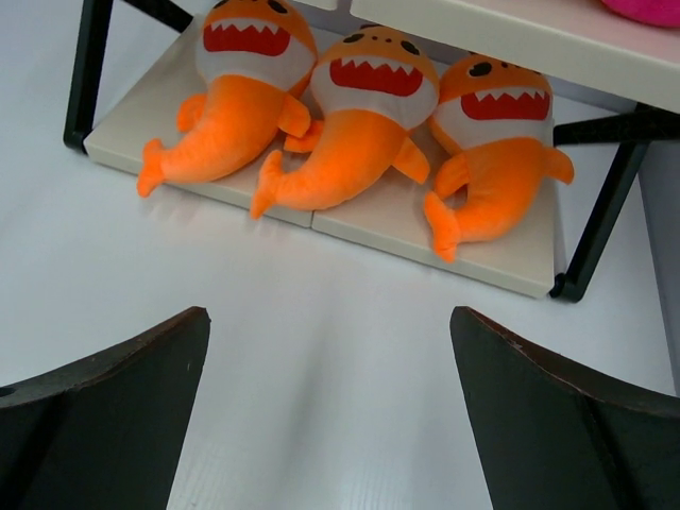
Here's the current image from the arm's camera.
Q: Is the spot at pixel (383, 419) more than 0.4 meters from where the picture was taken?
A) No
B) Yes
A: A
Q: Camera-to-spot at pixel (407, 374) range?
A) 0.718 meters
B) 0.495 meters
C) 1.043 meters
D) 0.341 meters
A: D
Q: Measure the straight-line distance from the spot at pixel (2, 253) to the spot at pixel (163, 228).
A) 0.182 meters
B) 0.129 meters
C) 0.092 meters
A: B
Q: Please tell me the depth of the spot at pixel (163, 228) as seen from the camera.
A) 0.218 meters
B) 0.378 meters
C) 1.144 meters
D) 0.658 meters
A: B
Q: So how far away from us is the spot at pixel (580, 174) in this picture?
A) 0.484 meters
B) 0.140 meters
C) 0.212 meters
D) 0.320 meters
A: A
